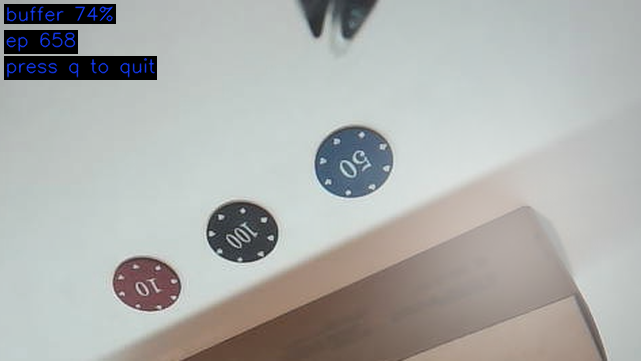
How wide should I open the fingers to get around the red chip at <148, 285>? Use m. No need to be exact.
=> 0.04 m
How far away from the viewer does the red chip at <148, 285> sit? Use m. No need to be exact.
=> 0.35 m
